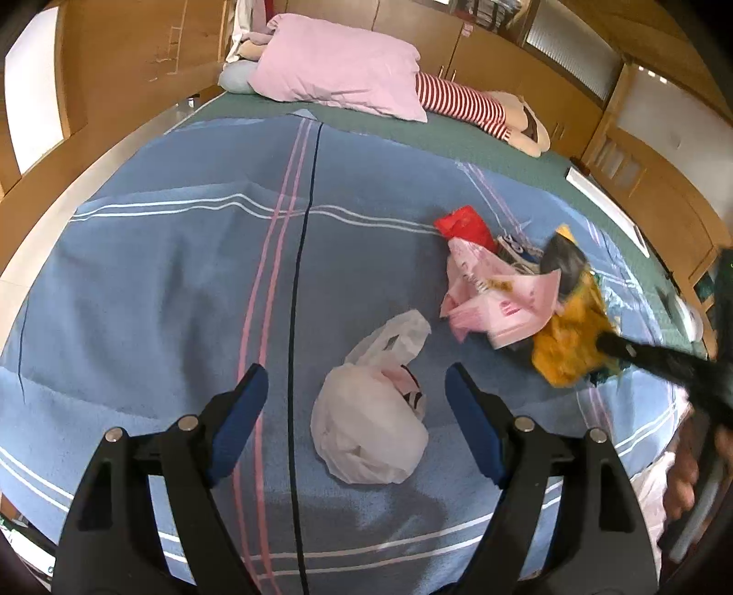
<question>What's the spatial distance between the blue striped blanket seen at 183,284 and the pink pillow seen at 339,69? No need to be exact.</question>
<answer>Approximately 27 inches.</answer>
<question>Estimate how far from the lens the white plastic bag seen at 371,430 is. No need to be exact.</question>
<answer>Approximately 5 inches.</answer>
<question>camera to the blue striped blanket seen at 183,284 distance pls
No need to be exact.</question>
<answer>Approximately 8 inches.</answer>
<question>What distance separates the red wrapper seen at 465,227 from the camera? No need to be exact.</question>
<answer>Approximately 11 inches.</answer>
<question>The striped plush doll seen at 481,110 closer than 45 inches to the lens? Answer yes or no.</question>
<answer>Yes.</answer>
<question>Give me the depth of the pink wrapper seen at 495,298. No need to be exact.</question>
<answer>Approximately 8 inches.</answer>
